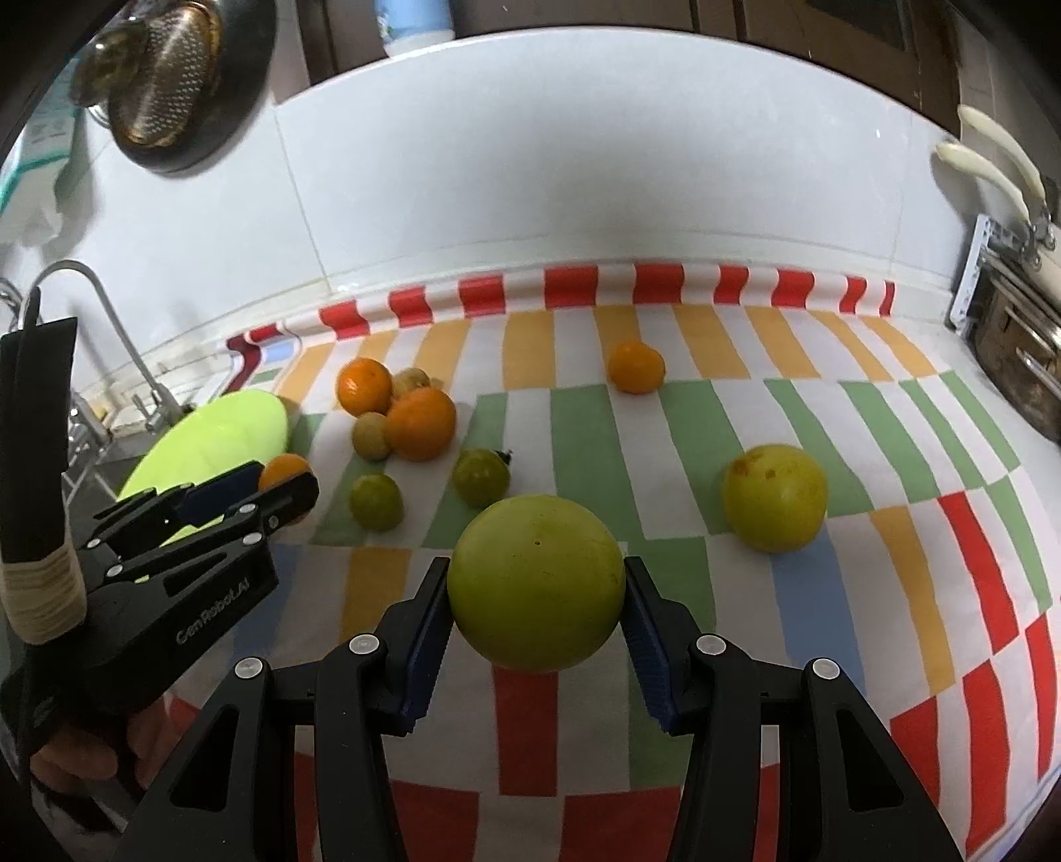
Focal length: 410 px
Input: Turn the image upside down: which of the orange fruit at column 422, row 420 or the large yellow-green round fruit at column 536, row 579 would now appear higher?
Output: The large yellow-green round fruit
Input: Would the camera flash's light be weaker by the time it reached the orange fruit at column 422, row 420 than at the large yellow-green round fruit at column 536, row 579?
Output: Yes
